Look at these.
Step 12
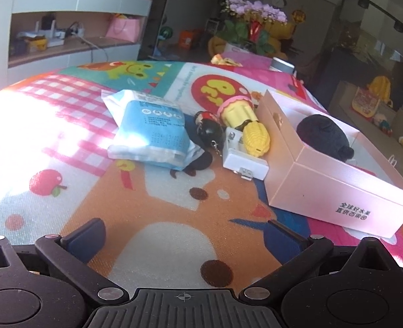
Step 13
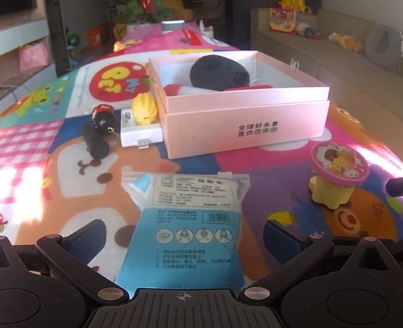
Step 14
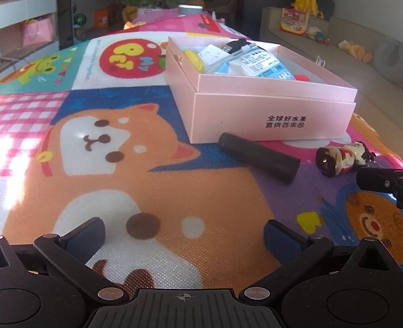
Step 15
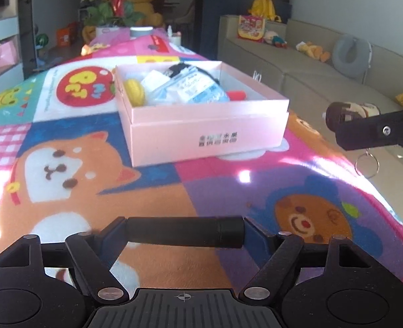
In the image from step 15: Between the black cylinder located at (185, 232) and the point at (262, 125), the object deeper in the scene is the point at (262, 125).
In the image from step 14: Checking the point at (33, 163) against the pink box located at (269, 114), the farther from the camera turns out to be the pink box located at (269, 114).
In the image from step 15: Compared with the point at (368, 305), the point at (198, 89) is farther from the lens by 26.2 cm.
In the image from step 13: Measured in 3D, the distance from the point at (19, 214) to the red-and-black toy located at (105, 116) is 16.0 cm.
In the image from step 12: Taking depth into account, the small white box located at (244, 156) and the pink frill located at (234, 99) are 10.3 cm apart.
